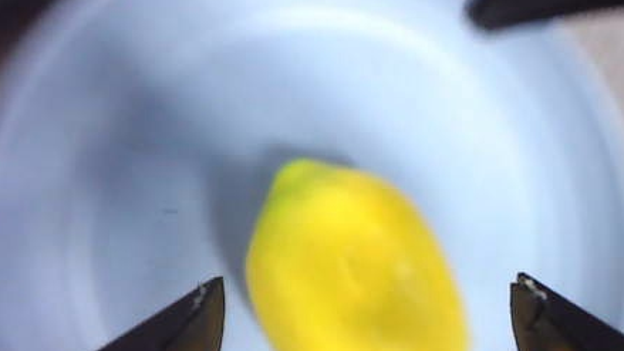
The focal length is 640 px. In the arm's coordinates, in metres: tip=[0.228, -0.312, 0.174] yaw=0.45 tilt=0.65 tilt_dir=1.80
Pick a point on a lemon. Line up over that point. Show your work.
Lemon: at (357, 307)
Where the gripper would land: (329, 334)
Gap right in the image ≈ 0.008 m
Gap up in the image ≈ 0.008 m
Image right, in the arm's axes = (cos(yaw), sin(yaw)) = (cos(0.45), sin(0.45)) = (0.900, 0.435)
Image up, in the arm's axes = (-sin(yaw), cos(yaw)) = (-0.435, 0.900)
Move = gap right * image right + gap up * image up = 0.008 * (0.900, 0.435) + 0.008 * (-0.435, 0.900) = (0.004, 0.011) m
Target = tip + move = (0.228, -0.312) + (0.004, 0.011) = (0.232, -0.301) m
Distance to move = sqrt(0.004^2 + 0.011^2) = 0.012 m
Already lined up (within 0.02 m)? 0.012 < 0.02, so yes
